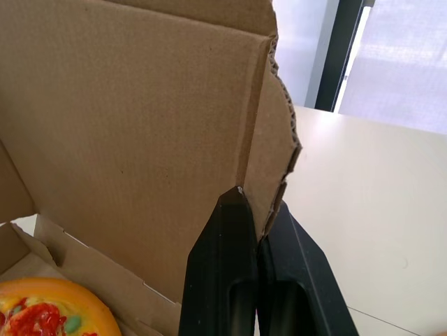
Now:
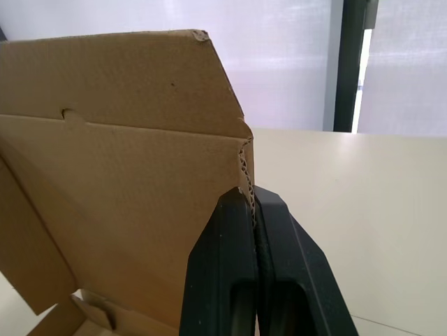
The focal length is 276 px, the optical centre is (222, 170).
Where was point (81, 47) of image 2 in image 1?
out of view
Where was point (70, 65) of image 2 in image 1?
out of view
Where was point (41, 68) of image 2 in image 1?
out of view
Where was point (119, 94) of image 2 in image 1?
out of view
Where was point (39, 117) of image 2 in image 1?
out of view
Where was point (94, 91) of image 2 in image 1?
out of view
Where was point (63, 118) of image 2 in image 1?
out of view
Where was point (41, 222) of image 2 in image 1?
out of view
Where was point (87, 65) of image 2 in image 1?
out of view
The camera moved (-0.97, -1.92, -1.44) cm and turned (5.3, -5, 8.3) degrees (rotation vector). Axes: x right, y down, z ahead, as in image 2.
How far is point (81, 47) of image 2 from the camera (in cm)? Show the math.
Match in image 1: out of view, so can't triangulate
Depth by eye: about 9.6 cm
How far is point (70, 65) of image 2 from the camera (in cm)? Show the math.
Match in image 1: out of view, so can't triangulate
Depth by eye: about 10.4 cm
